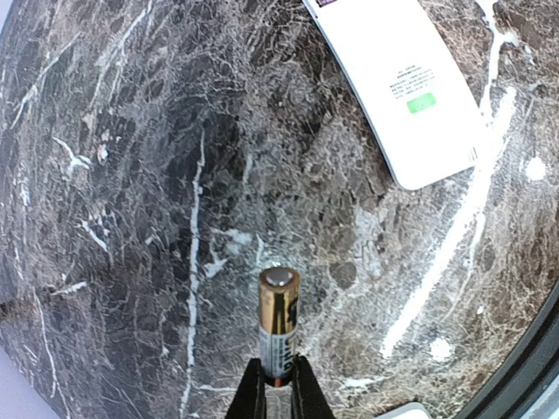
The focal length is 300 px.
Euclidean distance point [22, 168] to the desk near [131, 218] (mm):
199
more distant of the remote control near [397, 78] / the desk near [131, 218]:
desk
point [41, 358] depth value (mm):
315
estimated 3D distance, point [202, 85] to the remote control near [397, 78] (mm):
118
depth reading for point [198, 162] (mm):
184
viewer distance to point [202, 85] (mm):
177
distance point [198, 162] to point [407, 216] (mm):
128
